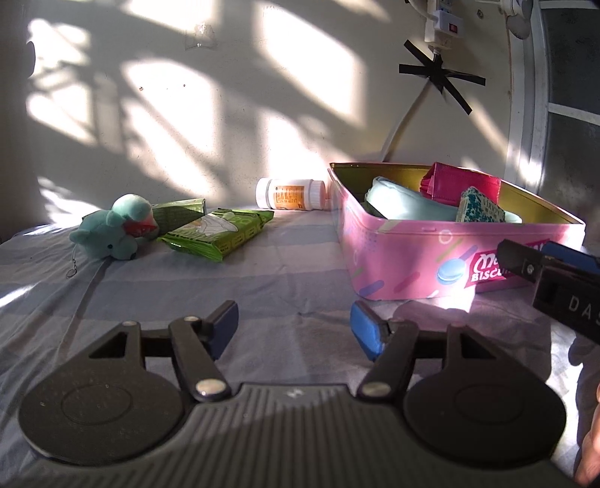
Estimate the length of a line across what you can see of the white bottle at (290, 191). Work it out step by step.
Real span ≈ 4.6 cm
Edges: (290, 209), (291, 180)
Span in the image = √((291 - 290)² + (209 - 180)²) = 29 px
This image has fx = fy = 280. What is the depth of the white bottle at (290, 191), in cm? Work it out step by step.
Distance from the camera = focal length · real span / span in the image = 280 · 4.6 / 29 = 44.4 cm
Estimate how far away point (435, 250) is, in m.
0.20
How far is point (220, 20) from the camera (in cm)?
33.8
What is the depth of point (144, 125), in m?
0.40
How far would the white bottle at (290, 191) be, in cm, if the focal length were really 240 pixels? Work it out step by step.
Distance from the camera = focal length · real span / span in the image = 240 · 4.6 / 29 = 38.1 cm
